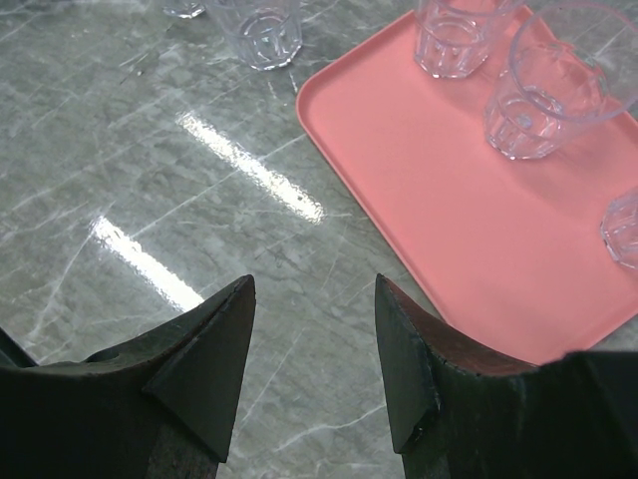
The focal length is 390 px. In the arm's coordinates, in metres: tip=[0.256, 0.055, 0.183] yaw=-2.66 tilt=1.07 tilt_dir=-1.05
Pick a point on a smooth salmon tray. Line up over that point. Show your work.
Smooth salmon tray: pixel (449, 220)
Spot straight below the gripper: (339, 300)
Gap right in the image ~ 0.090 m
Gap up in the image ~ 0.065 m
Image right, in the arm's axes = (cos(yaw), sin(yaw)) = (cos(-2.66), sin(-2.66)) = (-0.886, -0.463)
Image up, in the arm's axes = (-sin(yaw), cos(yaw)) = (0.463, -0.886)
Move = gap right * image right + gap up * image up = 0.090 * (-0.886, -0.463) + 0.065 * (0.463, -0.886) = (-0.050, -0.099) m
New position = tip + move = (0.256, 0.055) + (-0.050, -0.099) = (0.206, -0.044) m
Length of the move = sqrt((-0.050)**2 + (-0.099)**2) = 0.111 m
Lined up before the move (within 0.02 m)? 0.111 >= 0.02, so no
